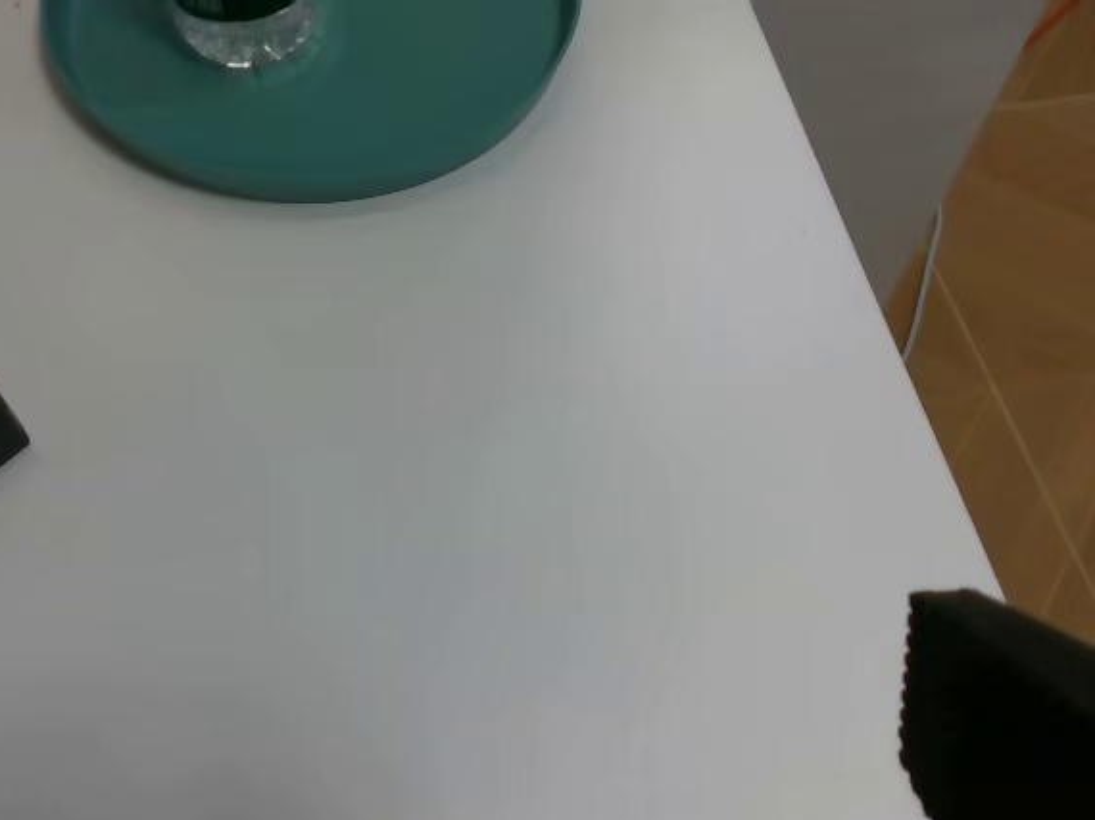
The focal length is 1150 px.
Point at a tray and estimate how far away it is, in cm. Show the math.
Position in the image: (329, 135)
Edges: (64, 101), (536, 101)
Apparent span = 536 - 64 = 472 px
Physical span: about 16.9 cm
Distance from the camera = focal length * physical span / apparent span = 1150 * 16.9 / 472 = 41.2 cm
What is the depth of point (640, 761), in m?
0.302
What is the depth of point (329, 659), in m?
0.314
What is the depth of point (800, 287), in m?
0.381
